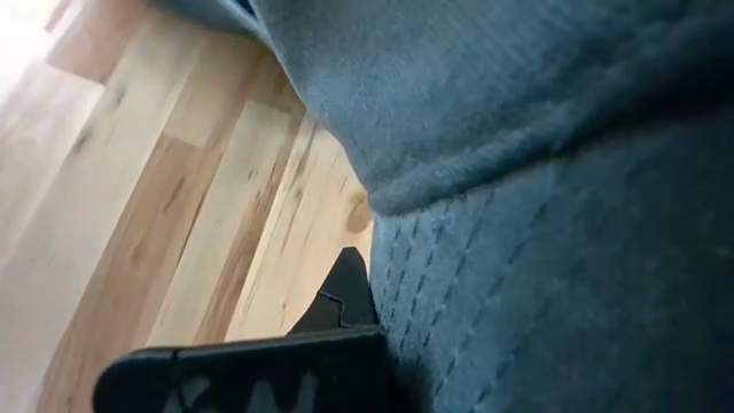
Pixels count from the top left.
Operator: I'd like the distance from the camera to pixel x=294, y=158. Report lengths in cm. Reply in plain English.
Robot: Somewhere near 28.6 cm.
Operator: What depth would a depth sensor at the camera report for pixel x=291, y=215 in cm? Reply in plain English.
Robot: 27.6 cm from the camera.
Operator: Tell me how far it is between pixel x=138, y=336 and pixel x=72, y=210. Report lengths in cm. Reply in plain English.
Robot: ~9.0 cm
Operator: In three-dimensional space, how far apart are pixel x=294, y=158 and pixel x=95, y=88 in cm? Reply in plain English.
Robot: The distance is about 14.1 cm.
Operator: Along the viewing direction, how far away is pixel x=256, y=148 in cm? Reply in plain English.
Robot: Looks like 27.8 cm.
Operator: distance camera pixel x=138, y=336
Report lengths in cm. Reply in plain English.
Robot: I'd say 22.8 cm.
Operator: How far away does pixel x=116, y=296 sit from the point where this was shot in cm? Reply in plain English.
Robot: Roughly 23.0 cm from the viewpoint.
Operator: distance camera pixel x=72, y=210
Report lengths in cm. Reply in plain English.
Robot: Close to 23.2 cm.
